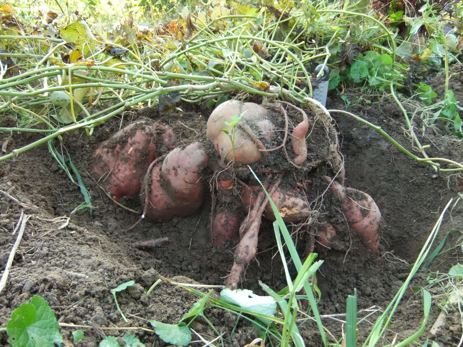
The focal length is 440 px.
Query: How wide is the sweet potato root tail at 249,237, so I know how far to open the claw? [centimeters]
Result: 2.5 centimeters
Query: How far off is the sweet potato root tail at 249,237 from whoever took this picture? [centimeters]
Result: 61.5 centimeters
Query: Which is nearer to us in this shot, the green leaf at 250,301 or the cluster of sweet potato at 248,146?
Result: The green leaf
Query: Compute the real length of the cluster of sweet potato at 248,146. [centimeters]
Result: 44.0 centimeters
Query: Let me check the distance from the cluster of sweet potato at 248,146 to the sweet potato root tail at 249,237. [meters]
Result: 0.129 meters
